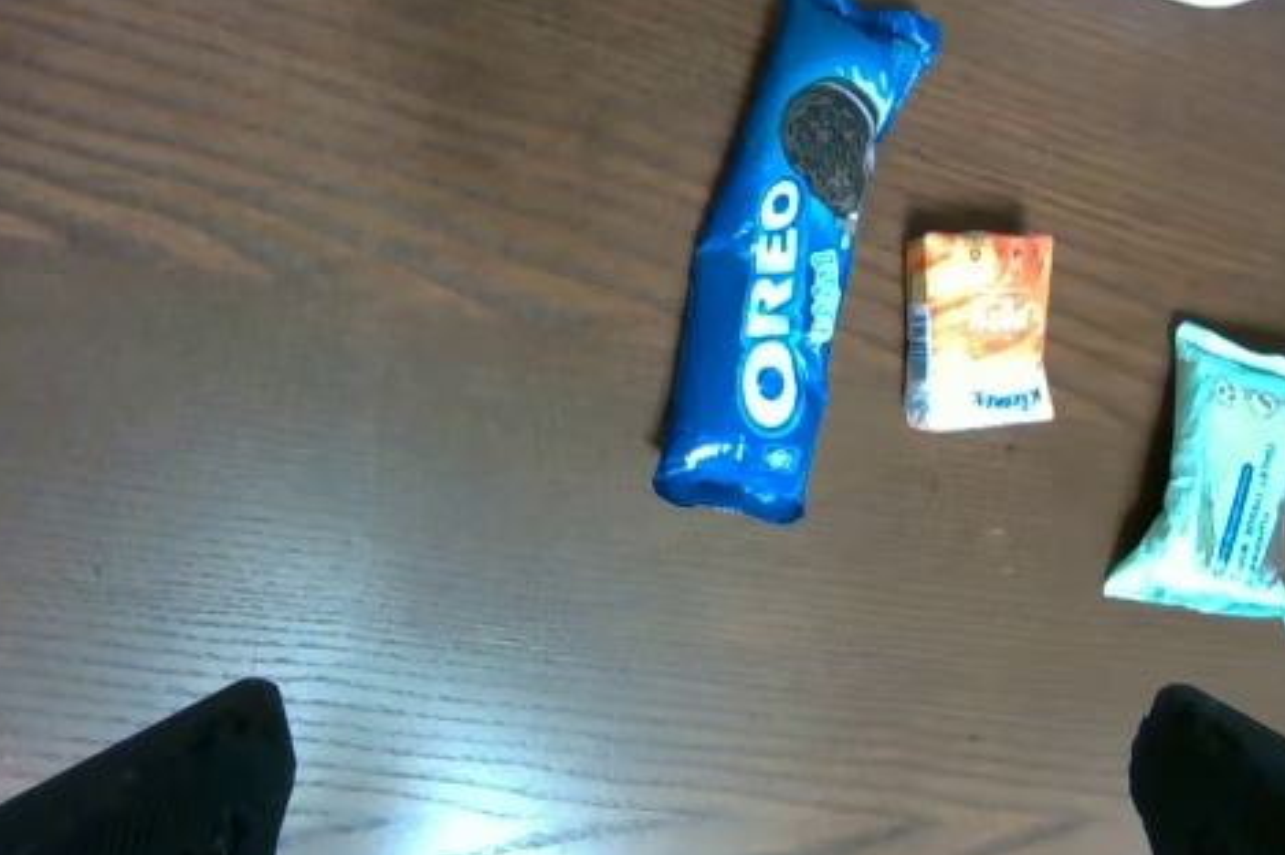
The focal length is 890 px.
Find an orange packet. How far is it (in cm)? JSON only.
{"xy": [979, 275], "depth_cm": 33.1}
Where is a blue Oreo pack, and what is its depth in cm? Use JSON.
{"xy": [856, 50], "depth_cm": 31.2}
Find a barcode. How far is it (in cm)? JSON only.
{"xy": [916, 308], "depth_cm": 33.7}
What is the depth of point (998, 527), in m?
0.378
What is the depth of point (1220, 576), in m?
0.367
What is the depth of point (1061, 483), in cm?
38.5
